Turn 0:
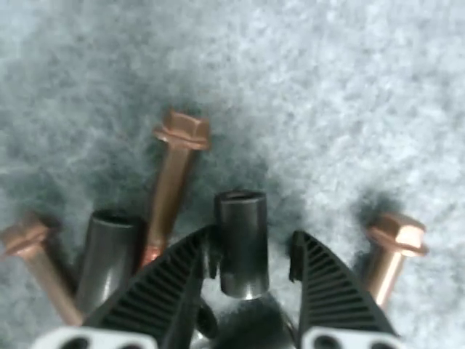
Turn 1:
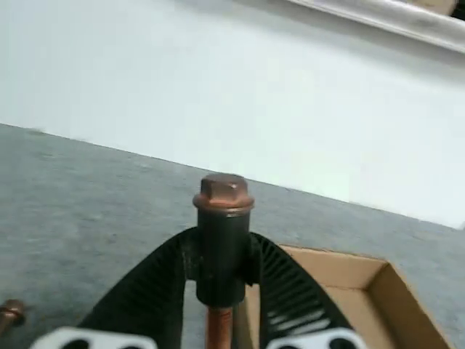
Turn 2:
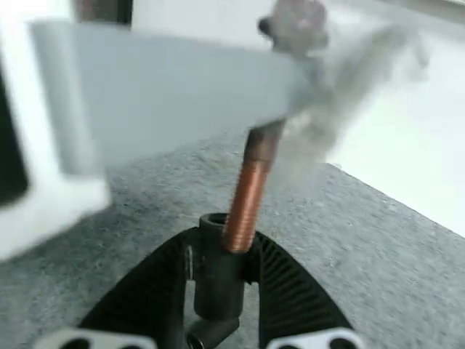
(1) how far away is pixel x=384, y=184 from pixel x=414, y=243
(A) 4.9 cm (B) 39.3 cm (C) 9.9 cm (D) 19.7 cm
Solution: C
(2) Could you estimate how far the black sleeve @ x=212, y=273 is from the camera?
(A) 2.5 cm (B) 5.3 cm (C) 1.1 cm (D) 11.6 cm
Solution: D
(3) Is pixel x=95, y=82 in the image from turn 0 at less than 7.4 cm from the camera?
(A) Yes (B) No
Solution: B
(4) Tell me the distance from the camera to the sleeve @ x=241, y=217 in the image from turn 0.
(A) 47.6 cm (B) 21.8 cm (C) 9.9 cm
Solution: C
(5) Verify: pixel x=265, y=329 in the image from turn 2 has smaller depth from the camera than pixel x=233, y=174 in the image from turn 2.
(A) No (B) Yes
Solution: B
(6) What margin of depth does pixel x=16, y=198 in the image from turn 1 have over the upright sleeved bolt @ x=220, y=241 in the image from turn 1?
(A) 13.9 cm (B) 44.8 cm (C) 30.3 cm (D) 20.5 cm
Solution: D
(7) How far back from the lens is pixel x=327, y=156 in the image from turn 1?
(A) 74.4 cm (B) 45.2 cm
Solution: B
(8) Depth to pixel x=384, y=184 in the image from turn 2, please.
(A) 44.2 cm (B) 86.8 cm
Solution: A
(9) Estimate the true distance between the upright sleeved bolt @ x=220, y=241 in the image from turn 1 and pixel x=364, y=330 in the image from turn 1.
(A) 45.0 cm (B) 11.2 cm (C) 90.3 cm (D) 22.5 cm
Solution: D
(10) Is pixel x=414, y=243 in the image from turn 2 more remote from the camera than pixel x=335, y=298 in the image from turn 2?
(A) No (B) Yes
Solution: B
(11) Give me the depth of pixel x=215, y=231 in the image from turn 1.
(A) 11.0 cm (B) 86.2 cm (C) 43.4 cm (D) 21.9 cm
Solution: A
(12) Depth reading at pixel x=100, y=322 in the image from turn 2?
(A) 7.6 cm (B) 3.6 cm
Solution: A
